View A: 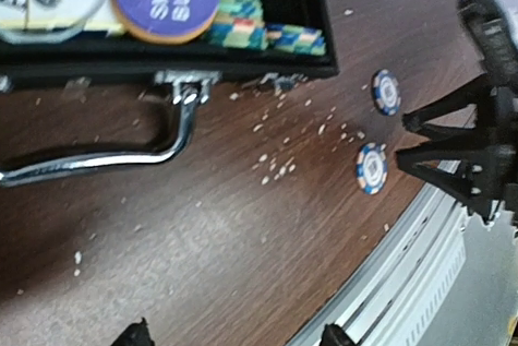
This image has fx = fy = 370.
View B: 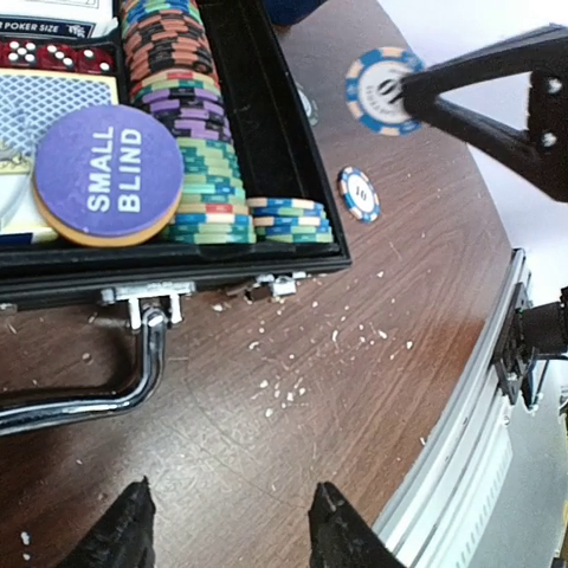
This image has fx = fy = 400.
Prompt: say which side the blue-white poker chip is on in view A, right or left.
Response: Right.

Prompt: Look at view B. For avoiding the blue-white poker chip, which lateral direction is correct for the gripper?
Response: Left.

